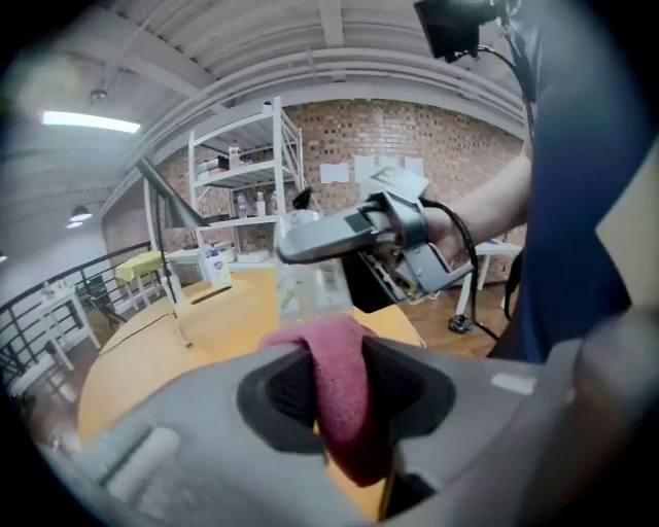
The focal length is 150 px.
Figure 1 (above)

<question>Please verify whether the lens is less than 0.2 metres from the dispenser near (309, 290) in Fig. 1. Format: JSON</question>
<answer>{"value": true}</answer>
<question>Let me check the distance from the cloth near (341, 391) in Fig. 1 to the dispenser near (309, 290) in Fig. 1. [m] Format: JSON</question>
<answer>{"value_m": 0.07}</answer>
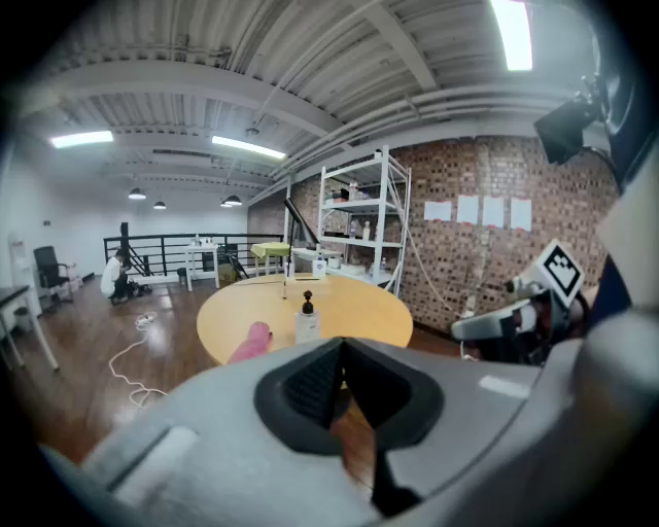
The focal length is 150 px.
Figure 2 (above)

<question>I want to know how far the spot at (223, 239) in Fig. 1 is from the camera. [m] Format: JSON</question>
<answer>{"value_m": 1.77}</answer>
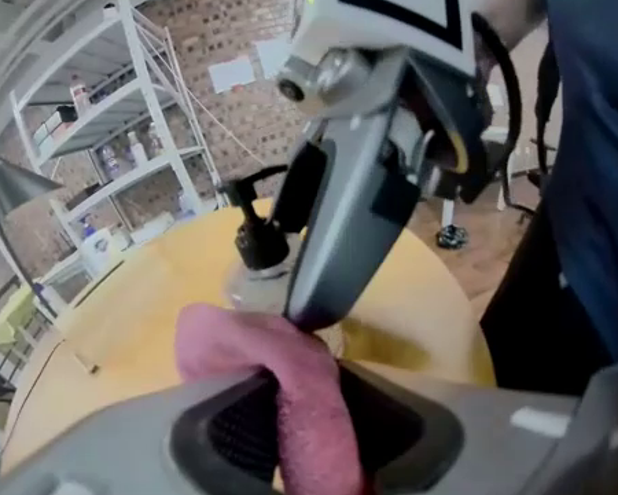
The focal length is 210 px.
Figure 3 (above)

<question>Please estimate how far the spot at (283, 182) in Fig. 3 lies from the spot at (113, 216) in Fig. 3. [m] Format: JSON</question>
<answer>{"value_m": 2.09}</answer>
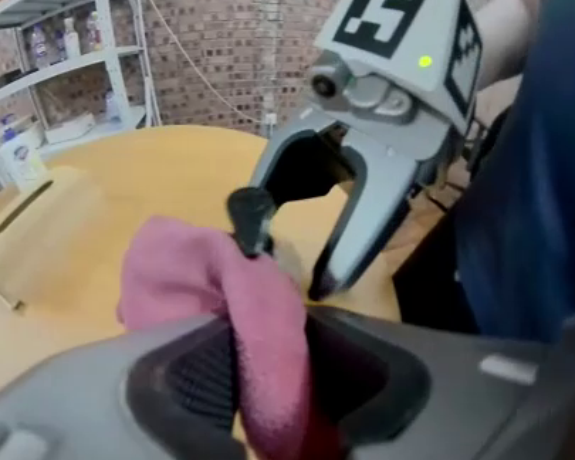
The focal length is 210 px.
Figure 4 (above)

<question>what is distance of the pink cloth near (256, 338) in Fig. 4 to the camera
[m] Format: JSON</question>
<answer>{"value_m": 0.08}</answer>
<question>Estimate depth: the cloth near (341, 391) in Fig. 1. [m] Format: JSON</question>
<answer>{"value_m": 0.07}</answer>
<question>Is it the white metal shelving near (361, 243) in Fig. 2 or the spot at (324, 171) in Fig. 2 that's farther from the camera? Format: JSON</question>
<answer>{"value": "spot at (324, 171) in Fig. 2"}</answer>
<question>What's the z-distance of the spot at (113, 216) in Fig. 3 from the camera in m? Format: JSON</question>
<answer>{"value_m": 1.38}</answer>
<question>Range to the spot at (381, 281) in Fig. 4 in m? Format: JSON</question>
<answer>{"value_m": 0.27}</answer>
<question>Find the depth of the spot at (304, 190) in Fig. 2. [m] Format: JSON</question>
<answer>{"value_m": 3.25}</answer>
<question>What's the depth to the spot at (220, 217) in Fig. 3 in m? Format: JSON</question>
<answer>{"value_m": 0.62}</answer>
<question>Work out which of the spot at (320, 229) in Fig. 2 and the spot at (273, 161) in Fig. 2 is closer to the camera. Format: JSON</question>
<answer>{"value": "spot at (320, 229) in Fig. 2"}</answer>
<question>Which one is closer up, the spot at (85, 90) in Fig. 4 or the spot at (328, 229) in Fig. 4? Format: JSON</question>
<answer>{"value": "spot at (328, 229) in Fig. 4"}</answer>
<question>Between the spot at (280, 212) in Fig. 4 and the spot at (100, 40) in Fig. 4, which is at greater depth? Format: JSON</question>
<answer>{"value": "spot at (100, 40) in Fig. 4"}</answer>
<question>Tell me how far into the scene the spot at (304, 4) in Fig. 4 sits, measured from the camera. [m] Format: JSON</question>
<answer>{"value_m": 0.97}</answer>
